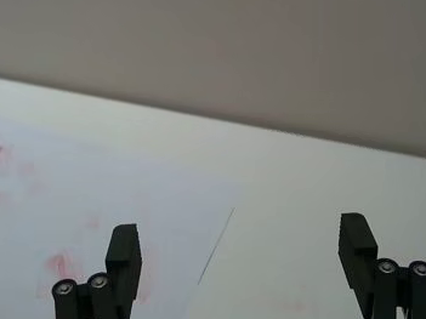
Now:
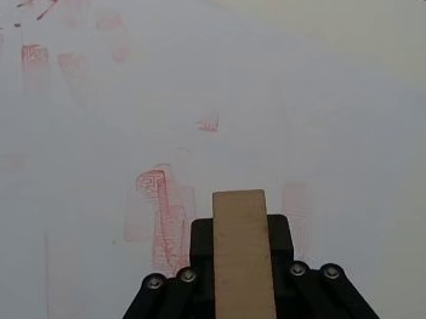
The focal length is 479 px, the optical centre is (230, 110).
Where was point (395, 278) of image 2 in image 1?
[208, 296]
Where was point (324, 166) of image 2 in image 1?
[166, 238]
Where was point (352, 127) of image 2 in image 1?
[185, 213]
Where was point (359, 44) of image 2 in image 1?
[193, 162]
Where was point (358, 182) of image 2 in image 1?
[188, 245]
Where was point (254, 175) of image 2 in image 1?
hidden
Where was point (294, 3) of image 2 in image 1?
[151, 141]
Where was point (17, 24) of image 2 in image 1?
out of view
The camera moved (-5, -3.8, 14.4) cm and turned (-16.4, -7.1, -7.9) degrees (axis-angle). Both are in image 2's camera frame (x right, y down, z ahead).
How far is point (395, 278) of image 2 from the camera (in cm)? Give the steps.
In image 1: (208, 296)
Lens distortion: small
With the camera's turn undone = (208, 296) rotated by (16.4, 7.1, 7.9) degrees = (253, 150)
Parallax in x = 253 - 395 = -142 px
Pixels from centre = 253 - 230 = 23 px
Depth = (focal length × move right - pixels from centre × move ahead) / parallax = (479 × (-5) - 23 × 14.4) / (-142) = (-2395 - 331.2) / (-142) = -2726.2 / (-142) = 19.2 cm
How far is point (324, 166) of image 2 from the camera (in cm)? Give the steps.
In image 1: (166, 238)
Lens distortion: small
With the camera's turn undone = (166, 238) rotated by (16.4, 7.1, 7.9) degrees = (220, 92)
Parallax in x = 220 - 324 = -104 px
Pixels from centre = 220 - 230 = -10 px
Depth = (focal length × move right - pixels from centre × move ahead) / parallax = (479 × (-5) - (-10) × 14.4) / (-104) = (-2395 - (-144)) / (-104) = -2251 / (-104) = 21.6 cm
